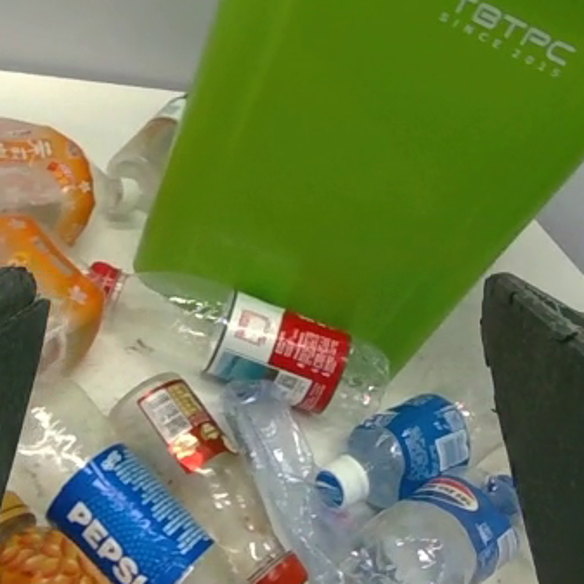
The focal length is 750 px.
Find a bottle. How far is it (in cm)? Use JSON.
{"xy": [234, 337], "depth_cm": 51.9}
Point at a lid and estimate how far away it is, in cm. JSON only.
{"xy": [340, 480], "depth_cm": 47.2}
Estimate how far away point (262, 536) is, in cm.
43.4
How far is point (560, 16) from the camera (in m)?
0.41
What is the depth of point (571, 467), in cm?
10.1
